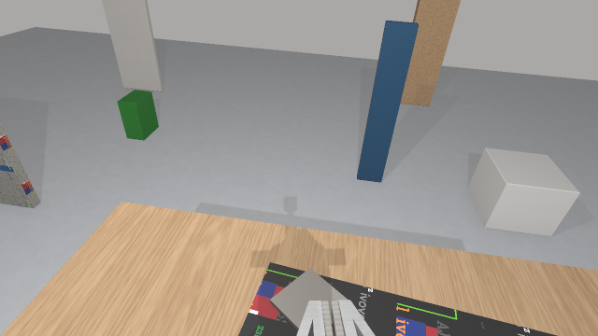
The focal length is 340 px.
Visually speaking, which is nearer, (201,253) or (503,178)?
(201,253)

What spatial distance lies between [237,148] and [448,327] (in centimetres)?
213.6

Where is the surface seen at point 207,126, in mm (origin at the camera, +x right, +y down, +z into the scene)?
(-730, -333, 2703)

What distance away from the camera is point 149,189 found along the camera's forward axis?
79.68 inches

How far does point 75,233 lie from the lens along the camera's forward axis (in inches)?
67.10

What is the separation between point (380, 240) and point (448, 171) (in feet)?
6.59

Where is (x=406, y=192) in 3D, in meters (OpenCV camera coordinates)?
(0.680, 0.156, 2.125)

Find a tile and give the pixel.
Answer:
(300,296)

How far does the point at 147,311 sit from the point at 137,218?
18.5cm

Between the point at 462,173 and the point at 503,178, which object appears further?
the point at 462,173

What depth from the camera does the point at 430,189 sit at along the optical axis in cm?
217.0

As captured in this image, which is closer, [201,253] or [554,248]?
[201,253]

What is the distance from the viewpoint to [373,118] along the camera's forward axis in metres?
1.95

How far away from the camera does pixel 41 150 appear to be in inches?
90.48

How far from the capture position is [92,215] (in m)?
1.82

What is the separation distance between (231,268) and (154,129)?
2.37 metres

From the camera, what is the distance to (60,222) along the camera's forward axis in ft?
5.78

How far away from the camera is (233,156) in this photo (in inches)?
93.08
